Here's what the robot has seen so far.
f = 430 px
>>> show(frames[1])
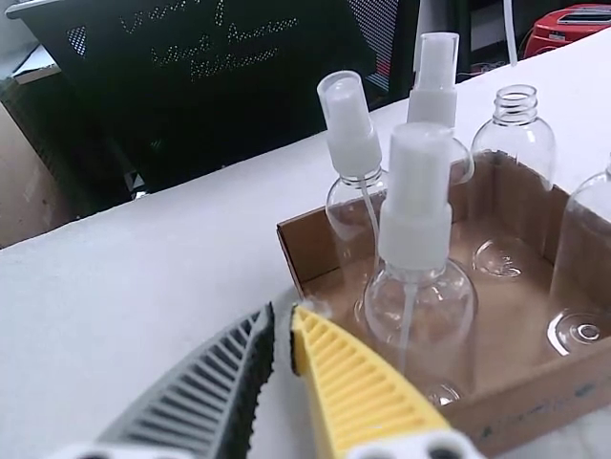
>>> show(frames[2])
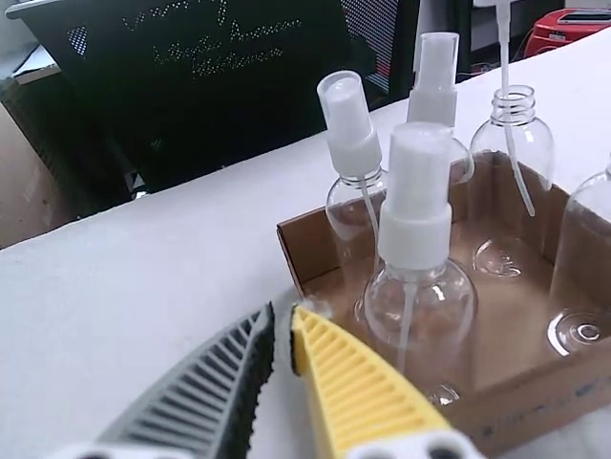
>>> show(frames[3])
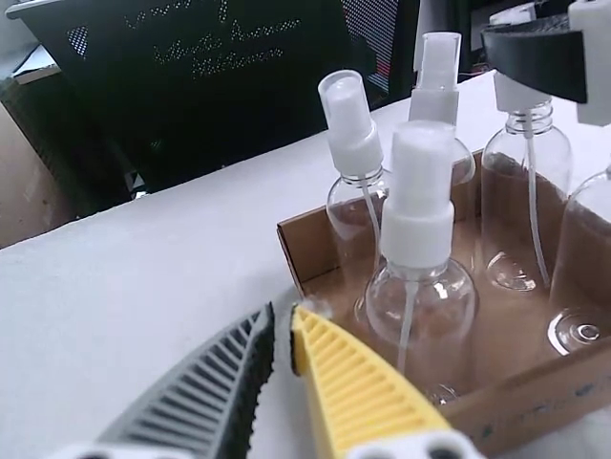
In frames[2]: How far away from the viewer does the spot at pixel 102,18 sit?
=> 15.6 in from the camera.
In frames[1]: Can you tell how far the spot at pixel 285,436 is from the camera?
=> Looks like 8.1 in.
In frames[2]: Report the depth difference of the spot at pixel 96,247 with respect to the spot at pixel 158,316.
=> 2.4 in.
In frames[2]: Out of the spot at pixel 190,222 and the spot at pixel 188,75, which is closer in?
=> Going with the spot at pixel 190,222.
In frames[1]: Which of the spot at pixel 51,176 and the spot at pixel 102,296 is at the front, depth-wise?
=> the spot at pixel 102,296
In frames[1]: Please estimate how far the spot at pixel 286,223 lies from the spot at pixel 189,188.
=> My estimate is 6.3 in.
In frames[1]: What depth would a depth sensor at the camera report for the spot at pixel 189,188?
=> About 14.7 in from the camera.
